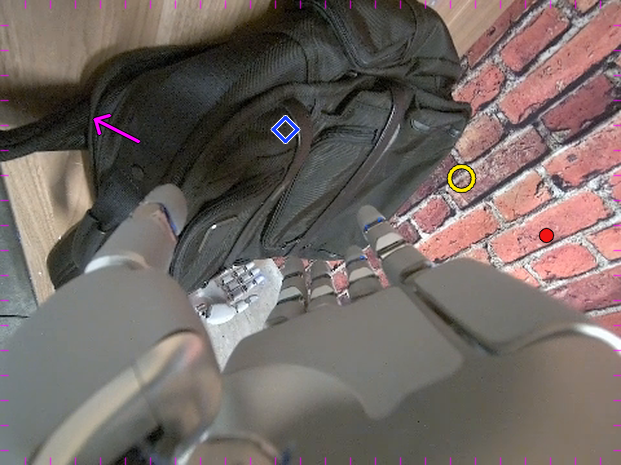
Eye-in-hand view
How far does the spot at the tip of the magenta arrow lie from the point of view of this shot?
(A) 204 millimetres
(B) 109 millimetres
A
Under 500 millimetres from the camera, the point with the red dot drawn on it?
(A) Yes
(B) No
B
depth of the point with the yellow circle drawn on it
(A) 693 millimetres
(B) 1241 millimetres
A
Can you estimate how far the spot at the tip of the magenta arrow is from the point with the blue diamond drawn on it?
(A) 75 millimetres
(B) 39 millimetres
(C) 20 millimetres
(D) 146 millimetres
D
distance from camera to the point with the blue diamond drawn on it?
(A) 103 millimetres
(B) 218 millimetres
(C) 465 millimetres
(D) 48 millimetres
B
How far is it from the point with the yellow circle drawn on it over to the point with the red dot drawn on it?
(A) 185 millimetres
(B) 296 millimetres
A
